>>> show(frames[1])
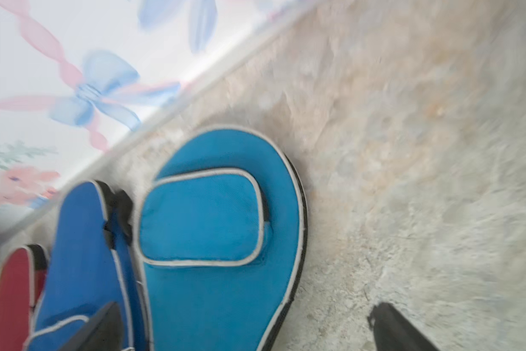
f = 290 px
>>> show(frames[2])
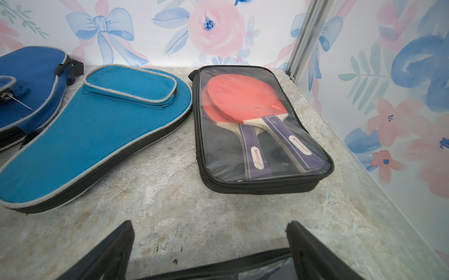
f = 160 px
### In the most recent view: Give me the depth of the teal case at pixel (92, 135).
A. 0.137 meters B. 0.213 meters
B

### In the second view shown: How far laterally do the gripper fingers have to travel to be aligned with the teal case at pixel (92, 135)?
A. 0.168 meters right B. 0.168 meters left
B

